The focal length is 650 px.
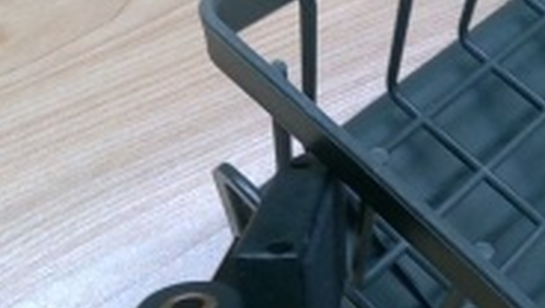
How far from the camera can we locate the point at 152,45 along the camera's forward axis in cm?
23.1

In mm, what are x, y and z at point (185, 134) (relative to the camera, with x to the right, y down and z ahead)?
(-26, -6, 212)

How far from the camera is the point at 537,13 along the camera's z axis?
0.20 meters

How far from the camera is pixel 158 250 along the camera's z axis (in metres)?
0.19

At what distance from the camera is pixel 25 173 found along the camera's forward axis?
0.21m

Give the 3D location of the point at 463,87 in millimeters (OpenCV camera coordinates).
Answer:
(57, -20, 186)

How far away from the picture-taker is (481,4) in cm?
23.7

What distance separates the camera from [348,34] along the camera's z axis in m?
0.23

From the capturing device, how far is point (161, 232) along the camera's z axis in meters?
0.20

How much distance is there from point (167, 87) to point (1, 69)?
52 millimetres

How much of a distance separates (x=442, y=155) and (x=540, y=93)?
41 mm

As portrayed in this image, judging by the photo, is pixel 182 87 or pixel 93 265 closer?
pixel 93 265

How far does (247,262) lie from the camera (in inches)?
2.91

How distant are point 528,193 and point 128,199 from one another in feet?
0.38

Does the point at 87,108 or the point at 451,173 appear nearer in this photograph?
the point at 451,173

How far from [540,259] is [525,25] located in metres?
0.08

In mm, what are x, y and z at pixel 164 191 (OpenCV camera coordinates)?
(-31, 11, 202)

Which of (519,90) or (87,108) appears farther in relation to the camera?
(87,108)

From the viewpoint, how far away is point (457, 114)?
7.25 inches

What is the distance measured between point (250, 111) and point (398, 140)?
5.8 centimetres

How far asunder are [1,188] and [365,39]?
4.90 inches
